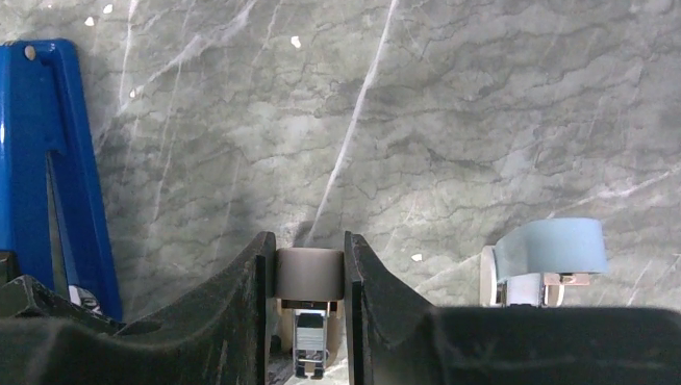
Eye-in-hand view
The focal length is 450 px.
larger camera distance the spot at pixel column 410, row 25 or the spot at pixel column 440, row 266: spot at pixel column 440, row 266
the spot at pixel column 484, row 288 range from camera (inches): 7.7
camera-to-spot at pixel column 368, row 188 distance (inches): 7.9
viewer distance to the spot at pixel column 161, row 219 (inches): 8.6
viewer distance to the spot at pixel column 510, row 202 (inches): 7.7
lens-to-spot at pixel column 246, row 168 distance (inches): 8.1
